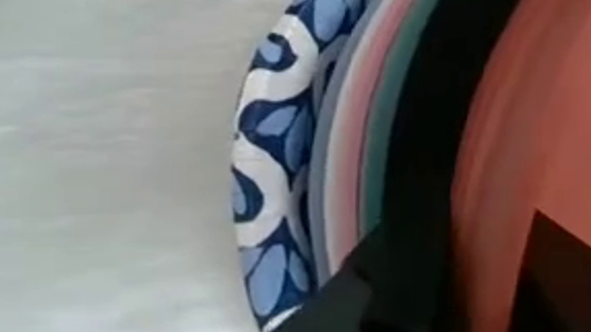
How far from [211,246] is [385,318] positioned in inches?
6.85

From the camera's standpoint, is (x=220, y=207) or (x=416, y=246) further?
(x=220, y=207)

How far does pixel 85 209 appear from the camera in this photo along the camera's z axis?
22.3 cm

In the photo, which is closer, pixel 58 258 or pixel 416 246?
pixel 416 246

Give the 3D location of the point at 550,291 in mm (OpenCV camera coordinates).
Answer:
(27, 13, 68)

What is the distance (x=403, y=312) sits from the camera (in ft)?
0.211

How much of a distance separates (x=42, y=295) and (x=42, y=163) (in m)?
0.040

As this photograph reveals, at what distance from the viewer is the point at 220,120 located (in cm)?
23.3

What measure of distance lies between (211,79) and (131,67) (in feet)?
0.085

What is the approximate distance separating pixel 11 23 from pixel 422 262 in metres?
0.183

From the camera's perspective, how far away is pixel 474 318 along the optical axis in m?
0.073

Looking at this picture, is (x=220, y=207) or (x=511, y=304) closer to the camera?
(x=511, y=304)

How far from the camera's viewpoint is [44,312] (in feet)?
0.727

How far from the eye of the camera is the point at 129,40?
0.225m

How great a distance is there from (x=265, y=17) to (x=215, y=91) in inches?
1.24

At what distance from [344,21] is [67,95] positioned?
0.097m

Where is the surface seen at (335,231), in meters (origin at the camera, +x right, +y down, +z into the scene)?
(0.009, 0.013, 0.136)

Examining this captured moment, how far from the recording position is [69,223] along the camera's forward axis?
222 millimetres

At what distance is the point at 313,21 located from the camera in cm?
17.3

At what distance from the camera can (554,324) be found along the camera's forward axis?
6.5 cm

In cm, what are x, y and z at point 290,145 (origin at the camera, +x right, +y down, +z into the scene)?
(-0.1, -0.5, 17.2)
